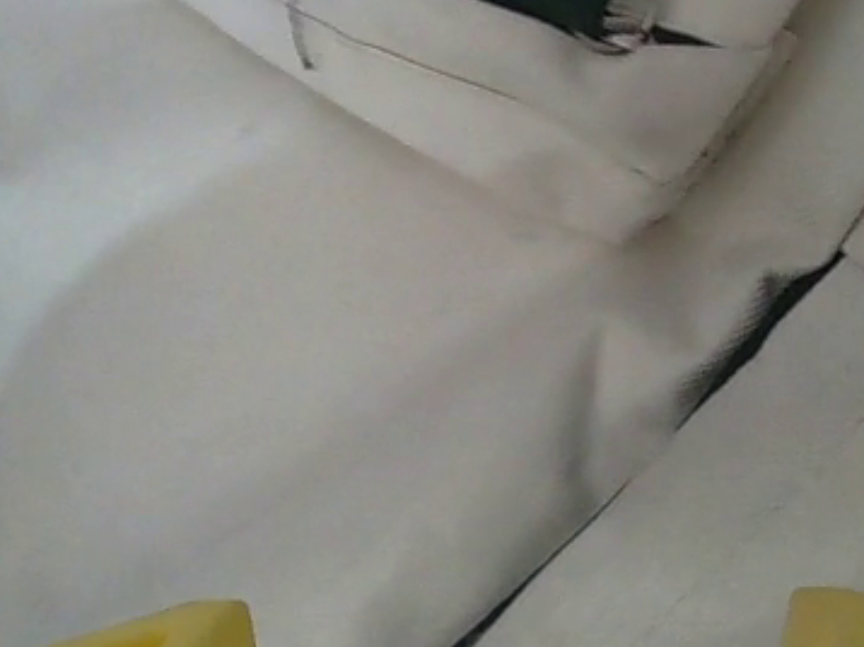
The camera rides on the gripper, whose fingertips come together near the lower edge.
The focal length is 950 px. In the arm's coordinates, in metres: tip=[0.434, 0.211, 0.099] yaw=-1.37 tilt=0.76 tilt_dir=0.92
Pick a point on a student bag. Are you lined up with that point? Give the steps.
Student bag: at (220, 259)
Going straight down, the gripper lands at: (675, 570)
Error right in the image: about -0.094 m
Error up in the image: about 0.051 m
Image right, in the arm's axes = (cos(yaw), sin(yaw)) = (cos(-1.37), sin(-1.37)) = (0.199, -0.980)
Image up, in the arm's axes = (-sin(yaw), cos(yaw)) = (0.980, 0.199)
Move = error right * image right + error up * image up = -0.094 * (0.199, -0.980) + 0.051 * (0.980, 0.199) = (0.031, 0.102) m
New position = tip + move = (0.434, 0.211) + (0.031, 0.102) = (0.465, 0.313) m
Distance to move = sqrt(0.031^2 + 0.102^2) = 0.107 m
Lined up (within 0.02 m)? 0.107 >= 0.02, so no
